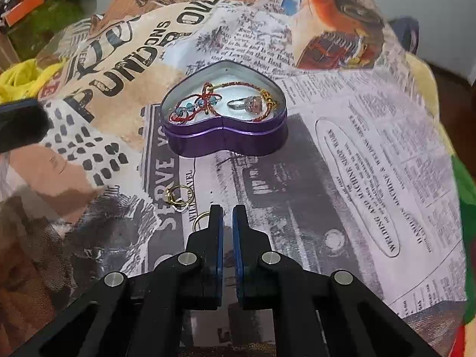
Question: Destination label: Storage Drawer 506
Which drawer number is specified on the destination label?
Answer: The destination label specifies drawer 506.

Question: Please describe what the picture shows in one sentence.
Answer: A gripper is positioned above a surface covered with newspaper-print material, on which an open purple heart-shaped tin holds jewellery and thin gold-coloured loops lie nearby.

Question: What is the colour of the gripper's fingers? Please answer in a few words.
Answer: Black

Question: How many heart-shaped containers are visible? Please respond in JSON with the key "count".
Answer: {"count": 1}

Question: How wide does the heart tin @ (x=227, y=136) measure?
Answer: Close to 0.100 meters.

